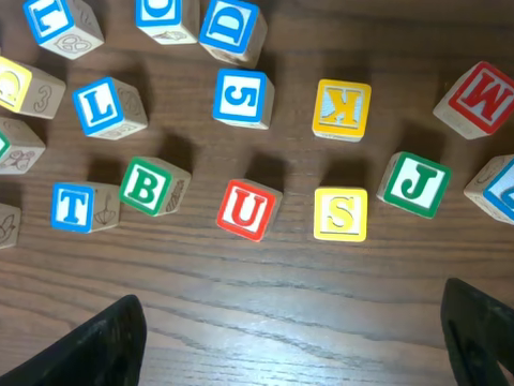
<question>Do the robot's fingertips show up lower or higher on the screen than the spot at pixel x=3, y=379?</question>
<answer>The robot's fingertips are higher in the picture.</answer>
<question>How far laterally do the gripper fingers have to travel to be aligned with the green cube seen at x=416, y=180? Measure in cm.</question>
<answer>It's 7.4 cm to the right.</answer>
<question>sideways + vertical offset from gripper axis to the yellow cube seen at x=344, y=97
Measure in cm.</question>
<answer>It's 3.4 cm to the right and 3.8 cm up in the gripper's frame.</answer>
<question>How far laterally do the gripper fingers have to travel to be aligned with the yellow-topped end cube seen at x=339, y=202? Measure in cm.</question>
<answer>It's 3.2 cm to the right.</answer>
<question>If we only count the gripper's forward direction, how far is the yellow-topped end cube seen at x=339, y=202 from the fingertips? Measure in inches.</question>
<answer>Estimated 4.2 in.</answer>
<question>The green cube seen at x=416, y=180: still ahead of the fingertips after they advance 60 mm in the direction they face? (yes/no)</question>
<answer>Yes.</answer>
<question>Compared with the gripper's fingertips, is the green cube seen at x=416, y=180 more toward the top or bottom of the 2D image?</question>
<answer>The green cube seen at x=416, y=180 is closer to the top edge than the gripper's fingertips.</answer>
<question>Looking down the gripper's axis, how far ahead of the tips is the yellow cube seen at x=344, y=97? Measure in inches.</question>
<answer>Still 5.1 in.</answer>
